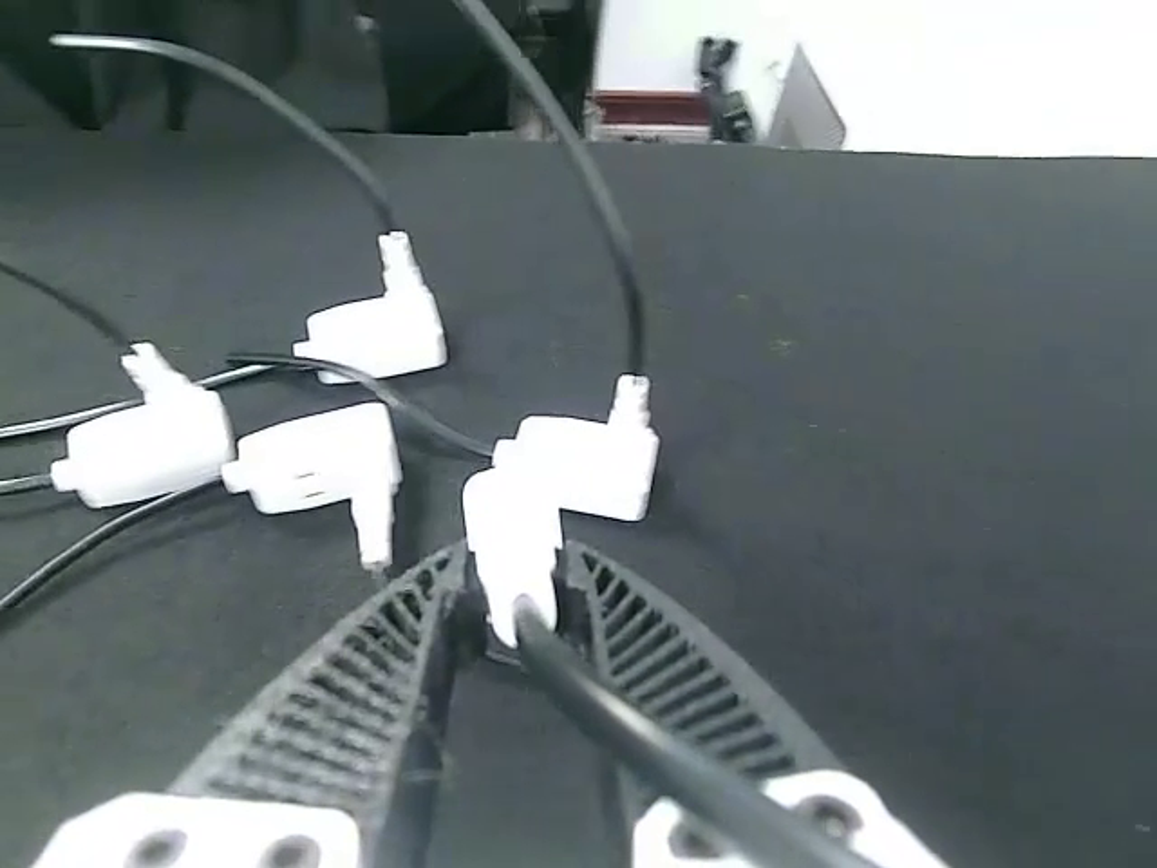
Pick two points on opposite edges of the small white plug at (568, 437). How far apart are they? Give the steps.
Physical span: about 5.0 cm
Endpoints: (518, 429), (657, 453)
Span in pixels = sqrt((657 - 518)^2 + (453 - 429)^2) = 141 px
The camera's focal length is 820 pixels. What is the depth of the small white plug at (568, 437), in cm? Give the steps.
Distance from the camera = focal length * physical span / span in pixels = 820 * 5.0 / 141 = 29.1 cm
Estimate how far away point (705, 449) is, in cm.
30.4
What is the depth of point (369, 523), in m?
0.264
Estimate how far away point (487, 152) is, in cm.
40.4
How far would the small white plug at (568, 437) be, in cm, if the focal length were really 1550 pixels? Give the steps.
Distance from the camera = focal length * physical span / span in pixels = 1550 * 5.0 / 141 = 55.0 cm
